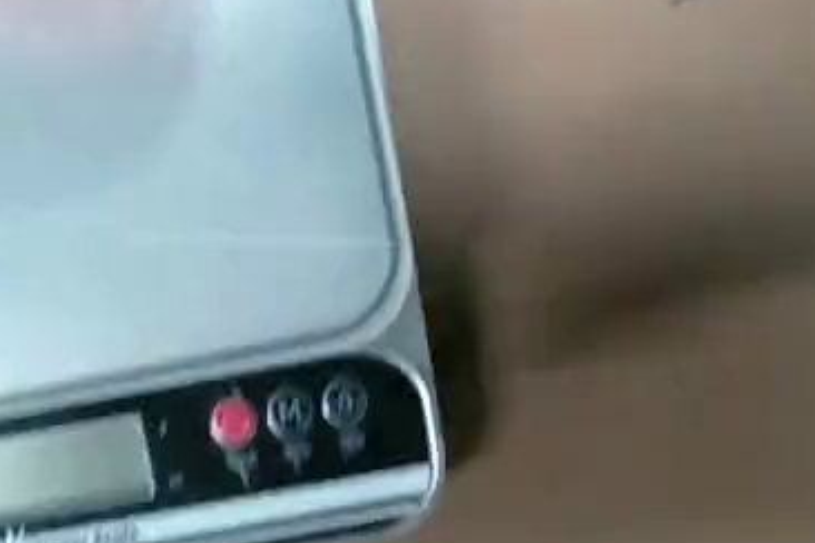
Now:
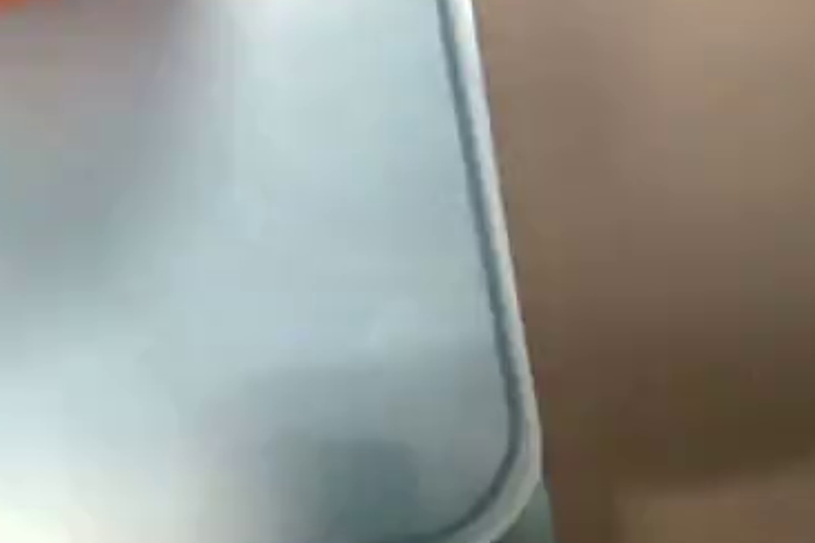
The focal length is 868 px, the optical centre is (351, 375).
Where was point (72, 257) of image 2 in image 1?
[80, 127]
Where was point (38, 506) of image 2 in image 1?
[55, 307]
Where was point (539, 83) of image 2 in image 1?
[420, 18]
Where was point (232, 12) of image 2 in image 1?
out of view
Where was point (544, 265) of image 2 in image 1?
[423, 155]
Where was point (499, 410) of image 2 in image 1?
[383, 240]
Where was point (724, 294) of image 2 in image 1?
[555, 178]
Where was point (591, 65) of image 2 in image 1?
[457, 6]
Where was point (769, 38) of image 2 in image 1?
out of view
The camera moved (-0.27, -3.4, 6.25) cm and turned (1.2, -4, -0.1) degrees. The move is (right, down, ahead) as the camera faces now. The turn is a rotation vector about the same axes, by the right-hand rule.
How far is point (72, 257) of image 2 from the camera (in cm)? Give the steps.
In image 1: (80, 127)
Lens distortion: small
With the camera's turn undone = (80, 127) rotated by (-1.2, 4, 0.1) degrees = (147, 151)
Disparity in y = 151 - 257 = -106 px
Pixels from centre = 151 - 375 = -224 px
Depth = (focal length × move down - pixels from centre × move ahead) / disparity = (868 × (-3.4) - (-224) × 6.25) / (-106) = (-2951.2 - (-1400)) / (-106) = -1551.2 / (-106) = 14.6 cm
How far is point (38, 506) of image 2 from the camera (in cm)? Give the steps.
In image 1: (55, 307)
Lens distortion: small
With the camera's turn undone = (55, 307) rotated by (-1.2, 4, 0.1) degrees = (122, 326)
Disparity in y = 326 - 506 = -180 px
Pixels from centre = 326 - 375 = -49 px
Depth = (focal length × move down - pixels from centre × move ahead) / disparity = (868 × (-3.4) - (-49) × 6.25) / (-180) = (-2951.2 - (-306.25)) / (-180) = -2644.95 / (-180) = 14.7 cm
